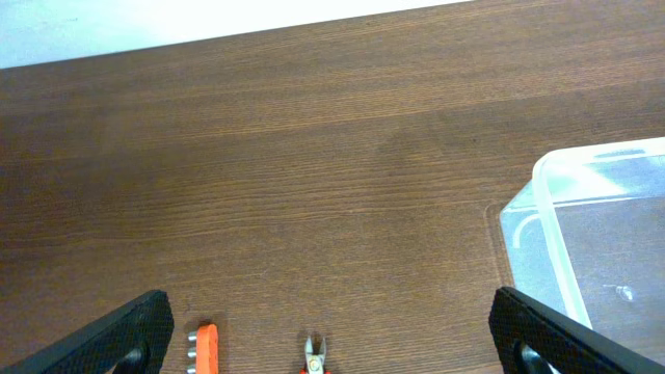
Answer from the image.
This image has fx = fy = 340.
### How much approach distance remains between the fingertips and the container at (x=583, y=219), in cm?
18.4

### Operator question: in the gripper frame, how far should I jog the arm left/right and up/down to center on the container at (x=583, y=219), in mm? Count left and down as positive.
[-222, 84]

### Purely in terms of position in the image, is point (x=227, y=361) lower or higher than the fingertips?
lower

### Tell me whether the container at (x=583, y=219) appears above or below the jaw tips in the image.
above

